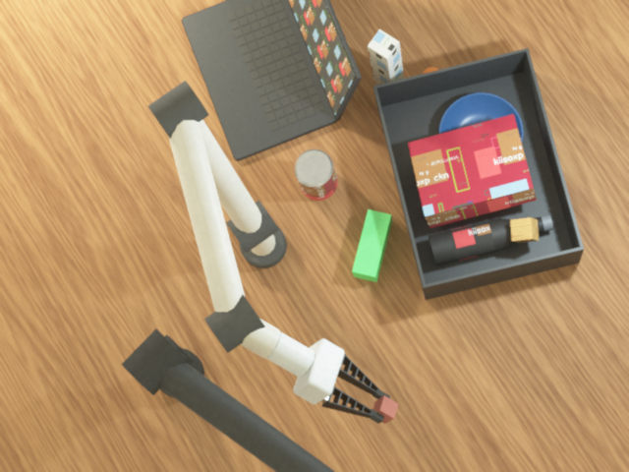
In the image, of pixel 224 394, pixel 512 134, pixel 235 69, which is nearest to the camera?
pixel 224 394

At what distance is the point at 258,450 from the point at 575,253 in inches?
30.46

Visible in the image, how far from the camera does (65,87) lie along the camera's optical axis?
3097 millimetres

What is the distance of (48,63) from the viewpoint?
311.2cm

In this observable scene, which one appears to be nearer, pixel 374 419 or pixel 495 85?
pixel 374 419

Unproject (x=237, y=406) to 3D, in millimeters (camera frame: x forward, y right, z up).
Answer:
(2382, -119, -264)

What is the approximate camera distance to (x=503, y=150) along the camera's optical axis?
2.85 m

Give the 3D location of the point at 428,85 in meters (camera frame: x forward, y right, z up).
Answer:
(2.956, 0.220, 0.290)

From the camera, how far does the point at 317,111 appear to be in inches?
118.86

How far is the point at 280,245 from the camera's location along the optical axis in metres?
2.94

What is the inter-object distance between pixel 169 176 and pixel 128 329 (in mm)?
314

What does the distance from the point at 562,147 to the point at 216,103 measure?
26.87 inches

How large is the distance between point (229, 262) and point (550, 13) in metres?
0.97

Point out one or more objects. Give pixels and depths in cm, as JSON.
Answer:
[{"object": "bottle", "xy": [477, 239], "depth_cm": 287.9}, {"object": "cube", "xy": [524, 230], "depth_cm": 284.4}]

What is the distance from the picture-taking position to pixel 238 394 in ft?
9.58

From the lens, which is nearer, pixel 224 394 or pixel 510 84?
pixel 224 394

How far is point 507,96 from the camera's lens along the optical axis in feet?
9.84

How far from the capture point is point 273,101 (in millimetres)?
3034
